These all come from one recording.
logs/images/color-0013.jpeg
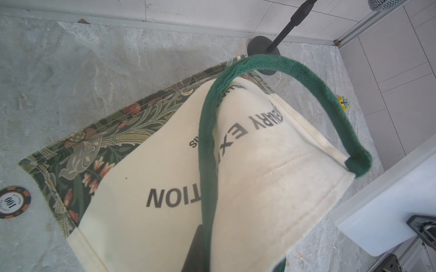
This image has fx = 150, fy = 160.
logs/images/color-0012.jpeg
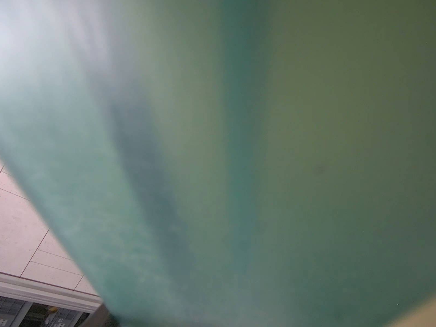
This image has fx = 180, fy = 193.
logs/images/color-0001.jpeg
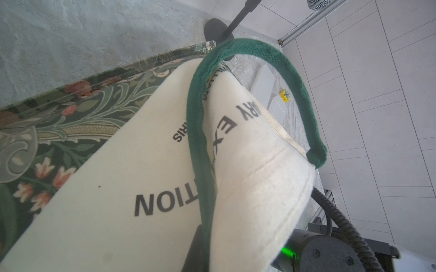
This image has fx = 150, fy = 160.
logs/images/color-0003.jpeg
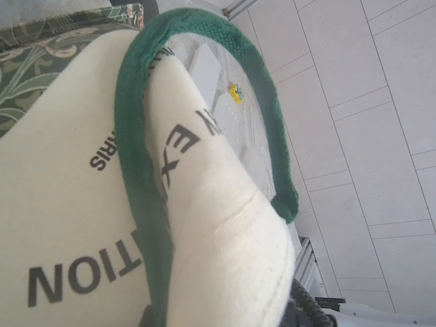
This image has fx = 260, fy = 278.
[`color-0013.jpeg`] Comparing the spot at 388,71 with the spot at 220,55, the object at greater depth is the spot at 388,71.
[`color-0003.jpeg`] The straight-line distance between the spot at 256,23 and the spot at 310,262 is 75.9 cm.
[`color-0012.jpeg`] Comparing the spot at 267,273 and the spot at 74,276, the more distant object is the spot at 74,276.
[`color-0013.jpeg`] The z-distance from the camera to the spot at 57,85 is 25.7 cm.
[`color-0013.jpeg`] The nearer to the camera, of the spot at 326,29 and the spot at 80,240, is the spot at 80,240.
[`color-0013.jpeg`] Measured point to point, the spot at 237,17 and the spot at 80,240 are 53.0 cm apart.
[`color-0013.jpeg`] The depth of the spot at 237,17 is 41.8 cm.
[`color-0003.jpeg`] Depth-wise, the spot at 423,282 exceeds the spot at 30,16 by 54.9 cm.
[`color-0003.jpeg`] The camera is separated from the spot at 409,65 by 71.7 cm.
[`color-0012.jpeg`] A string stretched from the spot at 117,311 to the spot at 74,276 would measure 63.5 cm.
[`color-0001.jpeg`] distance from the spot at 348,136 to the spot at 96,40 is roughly 92.6 cm
